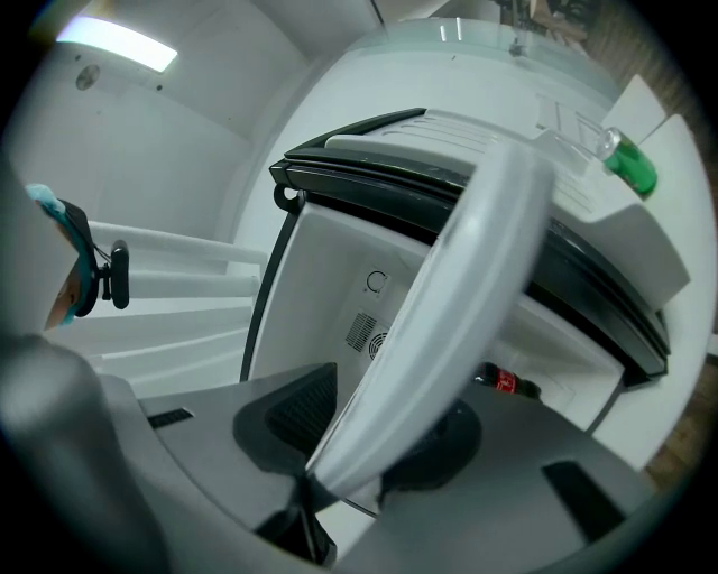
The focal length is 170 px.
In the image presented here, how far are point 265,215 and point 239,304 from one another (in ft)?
2.097

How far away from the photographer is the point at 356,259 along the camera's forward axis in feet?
1.087

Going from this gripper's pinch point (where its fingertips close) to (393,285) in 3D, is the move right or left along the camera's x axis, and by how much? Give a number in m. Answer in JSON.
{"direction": "right", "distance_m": 0.076}

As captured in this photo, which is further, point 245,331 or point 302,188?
point 245,331

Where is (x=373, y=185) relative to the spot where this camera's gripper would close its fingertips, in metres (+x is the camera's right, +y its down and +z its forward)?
(0.016, -0.120, 0.000)

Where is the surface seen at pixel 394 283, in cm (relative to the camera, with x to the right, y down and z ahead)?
(7.1, 0.0, 34.1)

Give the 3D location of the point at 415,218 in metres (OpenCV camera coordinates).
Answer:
(0.038, -0.045, 0.108)

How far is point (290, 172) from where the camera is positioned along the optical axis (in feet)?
0.443

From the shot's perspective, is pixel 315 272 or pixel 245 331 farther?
pixel 245 331

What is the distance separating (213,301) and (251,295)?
0.253m

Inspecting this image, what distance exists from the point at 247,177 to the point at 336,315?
6.737 ft

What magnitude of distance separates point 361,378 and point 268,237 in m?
1.024

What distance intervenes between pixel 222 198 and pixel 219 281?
4.395 ft

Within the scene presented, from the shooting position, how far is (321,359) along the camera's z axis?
392 millimetres

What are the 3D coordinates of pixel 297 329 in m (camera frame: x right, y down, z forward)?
(-0.103, 0.077, 0.268)

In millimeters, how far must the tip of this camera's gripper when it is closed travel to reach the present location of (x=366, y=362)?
286

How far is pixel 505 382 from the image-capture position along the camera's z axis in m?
0.155

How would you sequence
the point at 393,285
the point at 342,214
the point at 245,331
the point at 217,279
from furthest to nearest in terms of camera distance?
the point at 245,331 > the point at 217,279 > the point at 393,285 > the point at 342,214

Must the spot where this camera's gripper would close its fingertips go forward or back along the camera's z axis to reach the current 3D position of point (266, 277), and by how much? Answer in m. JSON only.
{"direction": "forward", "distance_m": 0.096}

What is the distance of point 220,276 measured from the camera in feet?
2.707

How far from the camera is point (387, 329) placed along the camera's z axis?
343mm

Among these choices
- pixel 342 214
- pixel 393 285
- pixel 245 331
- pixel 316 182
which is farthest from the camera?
pixel 245 331

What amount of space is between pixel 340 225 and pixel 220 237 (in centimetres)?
212.5

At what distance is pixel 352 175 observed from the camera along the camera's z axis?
0.113 metres

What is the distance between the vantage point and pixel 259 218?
1.075 metres

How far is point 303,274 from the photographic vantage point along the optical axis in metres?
0.224
